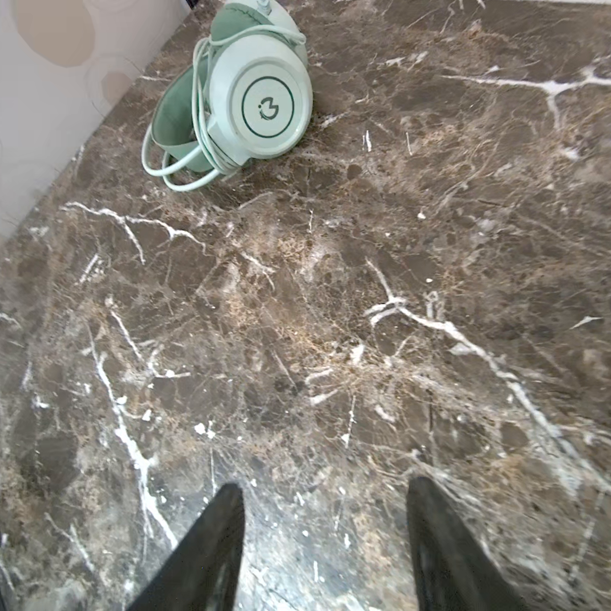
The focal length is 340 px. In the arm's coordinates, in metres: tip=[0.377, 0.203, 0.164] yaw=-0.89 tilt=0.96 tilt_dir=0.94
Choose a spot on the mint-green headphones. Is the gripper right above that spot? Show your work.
Mint-green headphones: pixel (241, 98)
Going straight down, the gripper lands at: (404, 484)
Gap right in the image ≈ -0.104 m
Gap up in the image ≈ 0.296 m
Image right, in the arm's axes = (cos(yaw), sin(yaw)) = (cos(-0.89), sin(-0.89)) = (0.629, -0.777)
Image up, in the arm's axes = (-sin(yaw), cos(yaw)) = (0.777, 0.629)
Move = gap right × image right + gap up × image up = -0.104 × (0.629, -0.777) + 0.296 × (0.777, 0.629) = (0.165, 0.267) m
New position = tip + move = (0.377, 0.203) + (0.165, 0.267) = (0.542, 0.470) m
Distance to move = √(0.165² + 0.267²) = 0.314 m
Lined up (within 0.02 m)? 0.314 ≥ 0.02, so no
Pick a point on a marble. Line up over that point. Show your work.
Marble: pixel (498, 296)
Going straight down, the gripper lands at: (404, 484)
Gap right in the image ≈ 0.080 m
Gap up in the image ≈ 0.113 m
Image right, in the arm's axes = (cos(yaw), sin(yaw)) = (cos(-0.89), sin(-0.89)) = (0.629, -0.777)
Image up, in the arm's axes = (-sin(yaw), cos(yaw)) = (0.777, 0.629)
Move = gap right × image right + gap up × image up = 0.080 × (0.629, -0.777) + 0.113 × (0.777, 0.629) = (0.138, 0.009) m
New position = tip + move = (0.377, 0.203) + (0.138, 0.009) = (0.515, 0.212) m
Distance to move = √(0.138² + 0.009²) = 0.138 m
Lined up before the move (within 0.02 m)? 0.138 ≥ 0.02, so no
